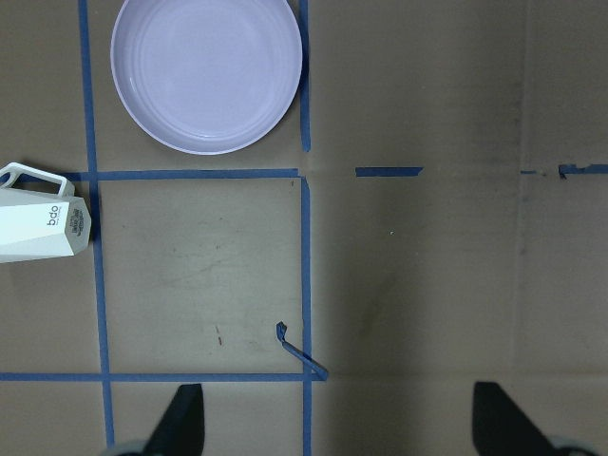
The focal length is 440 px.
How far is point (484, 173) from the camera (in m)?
0.484
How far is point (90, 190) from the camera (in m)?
0.497
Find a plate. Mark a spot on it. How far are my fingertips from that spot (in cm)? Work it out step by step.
Where the fingertips would meet: at (340, 387), depth ≈ 16.0 cm
Plate: at (205, 70), depth ≈ 47.3 cm
Ahead = object depth - fingertip depth = 47.3 - 16.0 = 31.3 cm
Right of the fingertips ≈ -12.2 cm
Down from the fingertips ≈ -22.7 cm
Distance = √(ahead² + right² + down²) = √(31.3² + (-12.2)² + (-22.7)²) = 40.5 cm
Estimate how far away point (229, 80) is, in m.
0.473
